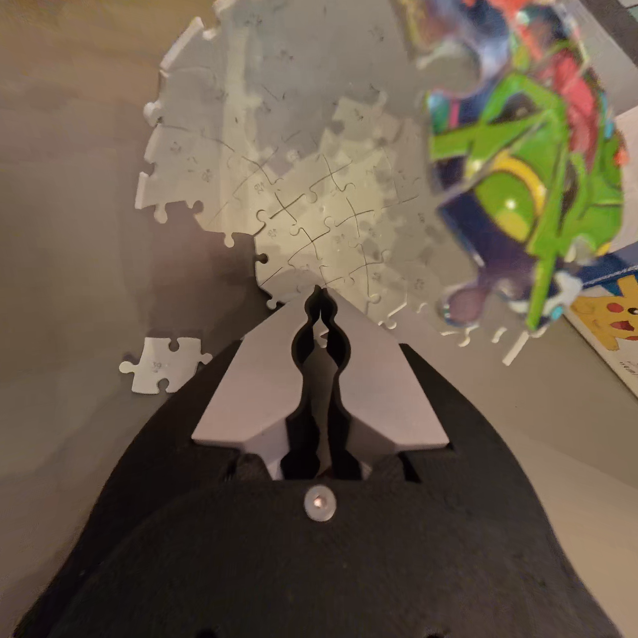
**Question:** I'd like the distance from the camera to the partly built puzzle ball at (x=310, y=207). Roughly is fine. Write numbers in words.
**Answer:** Fourteen centimetres.

**Question:** how far apart the grey table at (x=69, y=172) and the partly built puzzle ball at (x=310, y=207)
Roughly is fine. Write numbers in words.
**Answer:** Fourteen centimetres.

**Question:** What is the direct line distance between the spot at (x=406, y=146) and the spot at (x=609, y=398)? Roughly is fine. Write numbers in words.
**Answer:** Twenty centimetres.

**Question:** If I'm looking through this camera, how far away is the grey table at (x=69, y=172)? Roughly is fine. Write numbers in words.
**Answer:** Fifteen centimetres.

**Question:** Tell which is farther away: the spot at (x=406, y=146) or the spot at (x=19, y=567).
**Answer:** The spot at (x=19, y=567).

**Question:** From where this photo was taken, how far away is the spot at (x=150, y=496)? Roughly is fine. Write numbers in words.
**Answer:** Five centimetres.

**Question:** camera to the spot at (x=609, y=398) distance pls
Roughly is fine. Write numbers in words.
**Answer:** Seventeen centimetres.

**Question:** Distance from camera: which is greater, the spot at (x=476, y=414) or the spot at (x=559, y=497)?
**Answer:** The spot at (x=559, y=497).

